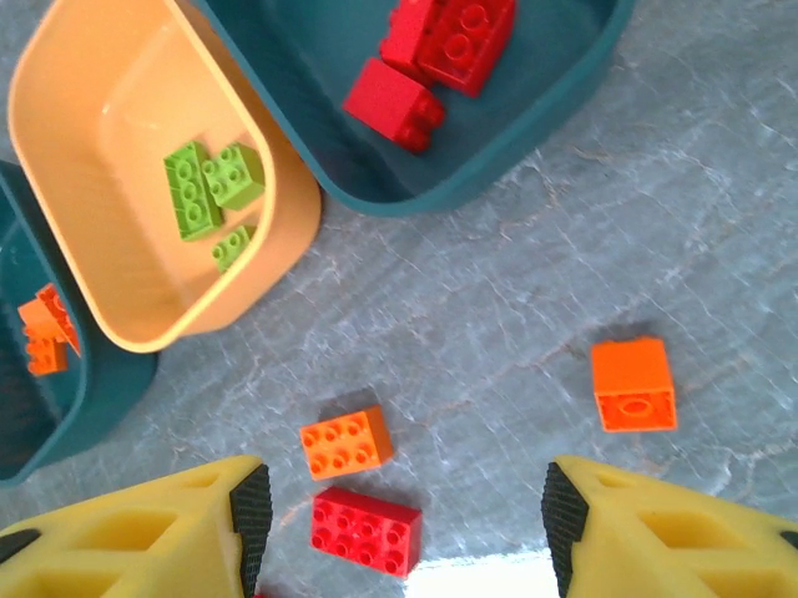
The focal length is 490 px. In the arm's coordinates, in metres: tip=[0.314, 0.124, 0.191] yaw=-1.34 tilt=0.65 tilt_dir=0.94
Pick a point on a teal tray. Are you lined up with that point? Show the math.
Teal tray: pixel (303, 50)
Where the gripper would land, going straight down: (555, 370)
Error right in the picture: about -0.154 m
Error up in the picture: about 0.197 m
Picture right, in the arm's axes = (cos(yaw), sin(yaw)) = (cos(-1.34), sin(-1.34)) = (0.229, -0.973)
Picture up, in the arm's axes = (-sin(yaw), cos(yaw)) = (0.973, 0.229)
Move = error right * picture right + error up * picture up = -0.154 * (0.229, -0.973) + 0.197 * (0.973, 0.229) = (0.156, 0.195) m
Target = tip + move = (0.314, 0.124) + (0.156, 0.195) = (0.470, 0.319) m
Length of the move = sqrt(0.156^2 + 0.195^2) = 0.250 m
Lined up (within 0.02 m)? 0.250 >= 0.02, so no
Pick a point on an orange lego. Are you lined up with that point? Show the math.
Orange lego: pixel (632, 385)
Where the gripper would land, going straight down: (555, 370)
Error right in the picture: about 0.037 m
Error up in the picture: about -0.001 m
Picture right, in the arm's axes = (cos(yaw), sin(yaw)) = (cos(-1.34), sin(-1.34)) = (0.229, -0.973)
Picture up, in the arm's axes = (-sin(yaw), cos(yaw)) = (0.973, 0.229)
Move = error right * picture right + error up * picture up = 0.037 * (0.229, -0.973) + (-0.001) * (0.973, 0.229) = (0.007, -0.036) m
Target = tip + move = (0.314, 0.124) + (0.007, -0.036) = (0.321, 0.088) m
Length of the move = sqrt(0.007^2 + (-0.036)^2) = 0.037 m
Lined up (within 0.02 m)? 0.037 >= 0.02, so no
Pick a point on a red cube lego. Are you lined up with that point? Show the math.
Red cube lego: pixel (372, 532)
Where the gripper would land, going straight down: (555, 370)
Error right in the picture: about -0.097 m
Error up in the picture: about -0.095 m
Picture right, in the arm's axes = (cos(yaw), sin(yaw)) = (cos(-1.34), sin(-1.34)) = (0.229, -0.973)
Picture up, in the arm's axes = (-sin(yaw), cos(yaw)) = (0.973, 0.229)
Move = error right * picture right + error up * picture up = -0.097 * (0.229, -0.973) + (-0.095) * (0.973, 0.229) = (-0.115, 0.073) m
Target = tip + move = (0.314, 0.124) + (-0.115, 0.073) = (0.199, 0.197) m
Length of the move = sqrt((-0.115)^2 + 0.073^2) = 0.136 m
Lined up (within 0.02 m)? 0.136 >= 0.02, so no
